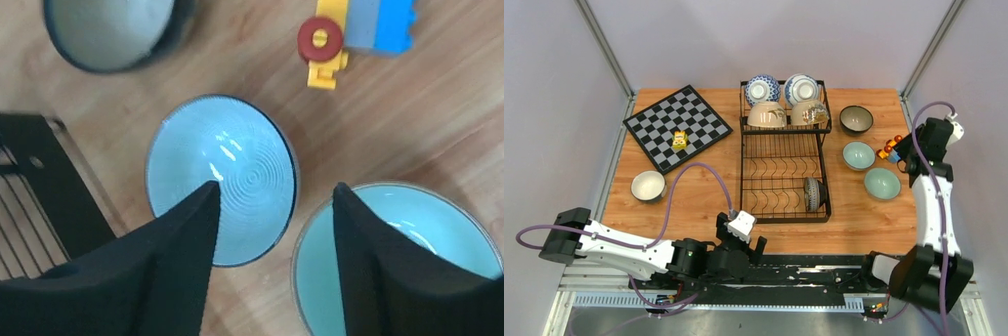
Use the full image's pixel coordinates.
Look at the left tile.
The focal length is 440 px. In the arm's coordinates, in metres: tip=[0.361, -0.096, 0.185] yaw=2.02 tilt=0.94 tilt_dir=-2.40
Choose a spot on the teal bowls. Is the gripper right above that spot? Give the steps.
Teal bowls: at (243, 157)
Where the gripper would land: (375, 165)
Error right in the picture: about -0.087 m
Error up in the picture: about 0.005 m
Picture right, in the arm's axes = (cos(yaw), sin(yaw)) = (cos(2.02), sin(2.02)) = (-0.434, 0.901)
Picture up, in the arm's axes = (-sin(yaw), cos(yaw)) = (-0.901, -0.434)
Move = error right * picture right + error up * picture up = -0.087 * (-0.434, 0.901) + 0.005 * (-0.901, -0.434) = (0.033, -0.081) m
Goal = tip + move = (0.361, -0.096) + (0.033, -0.081) = (0.394, -0.177) m
Length of the move = sqrt(0.033^2 + (-0.081)^2) = 0.087 m
Lined up (within 0.02 m)? 0.087 >= 0.02, so no
